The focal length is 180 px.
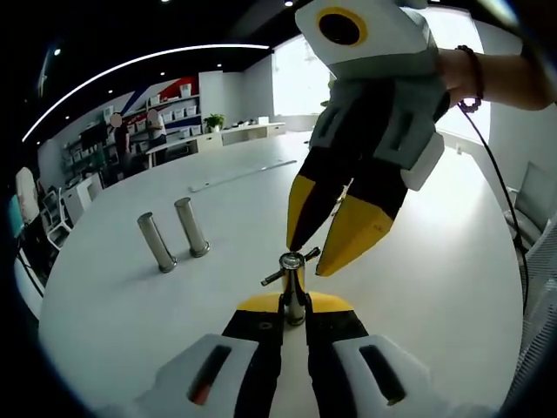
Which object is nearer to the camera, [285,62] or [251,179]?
[251,179]

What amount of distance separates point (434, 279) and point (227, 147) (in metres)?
0.94

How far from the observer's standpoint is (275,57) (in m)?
3.26

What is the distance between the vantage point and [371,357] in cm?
4.6

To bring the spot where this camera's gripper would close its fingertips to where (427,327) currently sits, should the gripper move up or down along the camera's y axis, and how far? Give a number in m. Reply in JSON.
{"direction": "down", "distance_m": 0.033}

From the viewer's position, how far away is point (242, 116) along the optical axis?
495.0 cm

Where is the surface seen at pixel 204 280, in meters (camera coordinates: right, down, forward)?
(-0.083, 0.066, 0.157)

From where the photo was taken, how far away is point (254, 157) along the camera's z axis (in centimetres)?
59.2

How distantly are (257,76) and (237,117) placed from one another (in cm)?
142.7

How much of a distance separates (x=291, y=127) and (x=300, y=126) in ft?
1.02

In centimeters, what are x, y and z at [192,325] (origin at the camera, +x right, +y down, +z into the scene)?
(-7.9, 9.1, 11.3)

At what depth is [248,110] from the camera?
190.95 inches

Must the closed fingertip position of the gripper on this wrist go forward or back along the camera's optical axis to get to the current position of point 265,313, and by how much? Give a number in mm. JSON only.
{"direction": "back", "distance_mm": 35}

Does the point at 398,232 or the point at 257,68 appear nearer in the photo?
the point at 398,232

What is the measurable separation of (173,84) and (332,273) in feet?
19.51

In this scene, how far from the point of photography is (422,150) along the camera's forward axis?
0.07m

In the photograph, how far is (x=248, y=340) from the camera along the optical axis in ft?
0.20

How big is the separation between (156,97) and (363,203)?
219.52 inches

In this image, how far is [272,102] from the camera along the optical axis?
392.0 cm

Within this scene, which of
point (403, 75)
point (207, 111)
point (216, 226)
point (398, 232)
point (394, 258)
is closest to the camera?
point (403, 75)

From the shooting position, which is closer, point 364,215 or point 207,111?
point 364,215

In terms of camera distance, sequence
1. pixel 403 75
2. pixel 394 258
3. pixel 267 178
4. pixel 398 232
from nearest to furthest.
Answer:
pixel 403 75 → pixel 394 258 → pixel 398 232 → pixel 267 178

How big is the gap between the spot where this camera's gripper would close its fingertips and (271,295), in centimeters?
2.5

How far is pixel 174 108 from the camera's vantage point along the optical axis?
3639 mm

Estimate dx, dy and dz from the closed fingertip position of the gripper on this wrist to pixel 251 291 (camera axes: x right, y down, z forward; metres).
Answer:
(-0.038, 0.010, 0.032)

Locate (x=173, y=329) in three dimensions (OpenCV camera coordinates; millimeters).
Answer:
(-96, 96, 106)

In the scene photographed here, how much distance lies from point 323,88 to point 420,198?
10.856 feet
